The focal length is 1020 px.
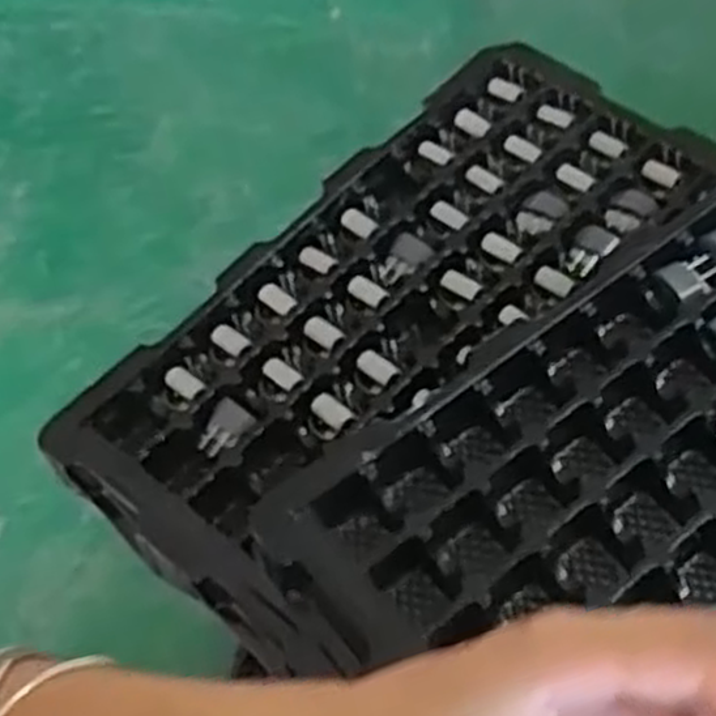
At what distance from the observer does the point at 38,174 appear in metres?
1.785

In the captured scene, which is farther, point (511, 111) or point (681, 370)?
point (511, 111)

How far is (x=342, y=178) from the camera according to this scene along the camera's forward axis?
57.6 cm

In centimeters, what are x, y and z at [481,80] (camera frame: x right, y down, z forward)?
(7.4, -16.5, 61.0)

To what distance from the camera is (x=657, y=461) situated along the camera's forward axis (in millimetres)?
427

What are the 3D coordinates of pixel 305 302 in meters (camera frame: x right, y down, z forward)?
(-0.027, -0.029, 0.546)

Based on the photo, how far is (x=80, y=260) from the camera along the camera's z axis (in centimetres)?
165.8

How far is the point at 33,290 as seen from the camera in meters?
1.667

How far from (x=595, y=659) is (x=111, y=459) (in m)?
0.314

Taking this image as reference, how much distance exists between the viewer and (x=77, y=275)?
1.652 metres

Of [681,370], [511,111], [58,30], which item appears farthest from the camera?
[58,30]

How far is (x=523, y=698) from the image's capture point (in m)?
0.251

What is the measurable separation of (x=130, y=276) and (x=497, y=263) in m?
1.168

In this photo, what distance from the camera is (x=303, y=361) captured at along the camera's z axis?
52.9 centimetres

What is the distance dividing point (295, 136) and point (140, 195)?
30.7 centimetres

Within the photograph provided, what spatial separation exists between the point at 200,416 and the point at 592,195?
0.783 ft

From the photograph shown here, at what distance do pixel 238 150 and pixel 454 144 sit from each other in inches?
51.61

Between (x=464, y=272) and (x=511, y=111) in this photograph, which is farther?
(x=511, y=111)

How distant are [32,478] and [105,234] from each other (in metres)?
0.453

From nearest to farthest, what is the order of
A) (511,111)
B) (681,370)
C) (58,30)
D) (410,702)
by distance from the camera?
(410,702), (681,370), (511,111), (58,30)

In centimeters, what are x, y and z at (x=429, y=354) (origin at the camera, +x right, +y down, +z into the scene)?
(3.6, -0.1, 50.5)

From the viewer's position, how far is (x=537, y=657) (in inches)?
10.11

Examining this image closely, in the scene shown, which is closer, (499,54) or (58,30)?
(499,54)
